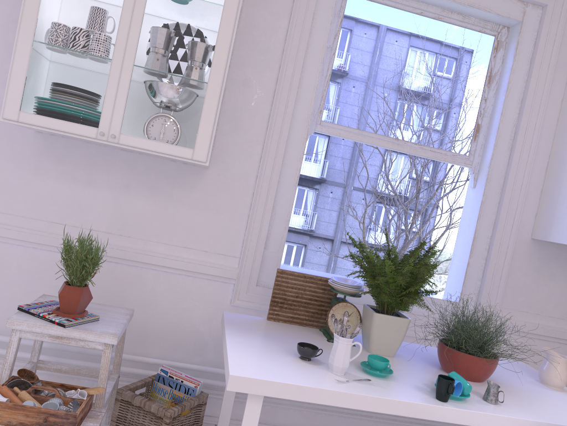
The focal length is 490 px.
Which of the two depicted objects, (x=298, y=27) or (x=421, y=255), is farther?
(x=298, y=27)

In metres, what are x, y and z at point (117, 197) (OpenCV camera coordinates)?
(-0.80, -0.08, 2.37)

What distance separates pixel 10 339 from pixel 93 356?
0.65m

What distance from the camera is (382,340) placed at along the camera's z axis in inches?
78.9

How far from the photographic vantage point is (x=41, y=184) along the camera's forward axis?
7.61ft

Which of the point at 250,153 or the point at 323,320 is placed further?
the point at 250,153

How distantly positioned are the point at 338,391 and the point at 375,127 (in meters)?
1.58

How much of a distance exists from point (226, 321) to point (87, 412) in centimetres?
60

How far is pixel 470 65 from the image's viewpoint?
275 cm

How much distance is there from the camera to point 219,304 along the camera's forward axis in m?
2.48

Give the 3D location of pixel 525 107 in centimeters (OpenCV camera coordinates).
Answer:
(131, -57, 266)

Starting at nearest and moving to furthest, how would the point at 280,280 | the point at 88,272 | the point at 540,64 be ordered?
the point at 88,272, the point at 280,280, the point at 540,64

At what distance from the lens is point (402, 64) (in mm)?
2694

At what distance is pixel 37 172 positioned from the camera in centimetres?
231

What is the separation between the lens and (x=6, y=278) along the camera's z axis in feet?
7.63

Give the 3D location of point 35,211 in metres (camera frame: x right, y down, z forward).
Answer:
(-1.18, -0.01, 2.32)

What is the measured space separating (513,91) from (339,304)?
1.57 metres

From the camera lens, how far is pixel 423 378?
1839 mm

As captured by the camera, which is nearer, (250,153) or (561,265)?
(250,153)

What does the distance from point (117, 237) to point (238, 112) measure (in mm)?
845

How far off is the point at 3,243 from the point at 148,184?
719 millimetres

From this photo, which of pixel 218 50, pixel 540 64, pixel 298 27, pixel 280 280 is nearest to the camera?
pixel 218 50

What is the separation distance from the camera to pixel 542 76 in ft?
8.70
